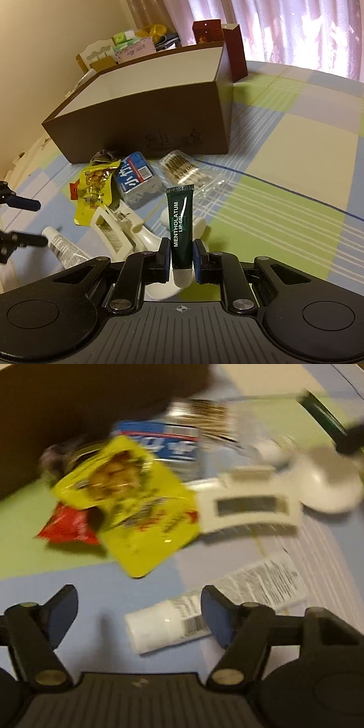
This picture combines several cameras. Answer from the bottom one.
> Which has the larger distance to the camera, pixel (135, 376) or pixel (0, 571)?
Options: pixel (135, 376) | pixel (0, 571)
pixel (135, 376)
> From where this photo was taken, how far away is the printed label at (259, 585)?
Options: 6 cm | 22 cm | 11 cm
22 cm
> What's the depth to pixel (281, 610)?
Options: 71 cm | 39 cm | 21 cm
21 cm
